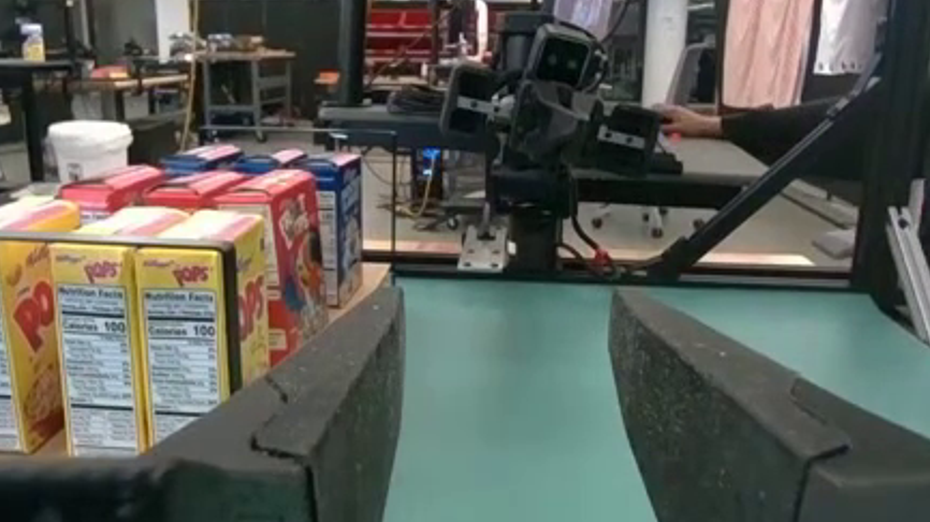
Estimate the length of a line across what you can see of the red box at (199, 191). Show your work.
Physical size: about 6.4 cm
Endpoints: (144, 201), (241, 184)
Size in the image = sqrt((241 - 144)^2 + (201 - 184)^2) = 98 px
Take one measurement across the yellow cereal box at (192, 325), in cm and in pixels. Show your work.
Physical size: about 6.5 cm
Endpoints: (145, 328), (267, 322)
Size in the image = sqrt((267 - 145)^2 + (328 - 322)^2) = 122 px
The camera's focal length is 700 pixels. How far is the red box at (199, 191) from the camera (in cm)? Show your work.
Distance from the camera = focal length * physical size / size in the image = 700 * 6.4 / 98 = 45.7 cm
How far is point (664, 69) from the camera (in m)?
5.57
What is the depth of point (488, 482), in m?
0.42
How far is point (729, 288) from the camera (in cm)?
75.3
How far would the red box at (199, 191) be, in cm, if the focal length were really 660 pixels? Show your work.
Distance from the camera = focal length * physical size / size in the image = 660 * 6.4 / 98 = 43.1 cm
